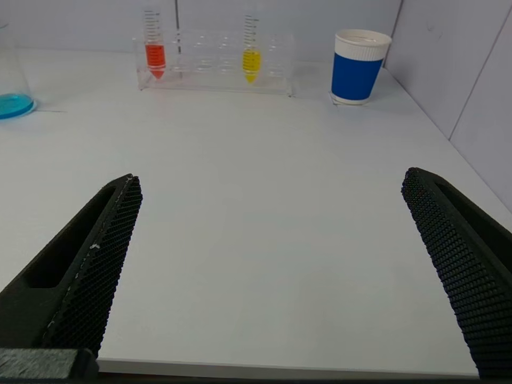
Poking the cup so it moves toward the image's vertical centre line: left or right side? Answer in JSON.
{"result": "right"}
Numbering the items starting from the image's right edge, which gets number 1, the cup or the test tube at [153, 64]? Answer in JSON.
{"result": "the cup"}
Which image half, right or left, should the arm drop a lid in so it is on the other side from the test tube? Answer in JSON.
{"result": "right"}
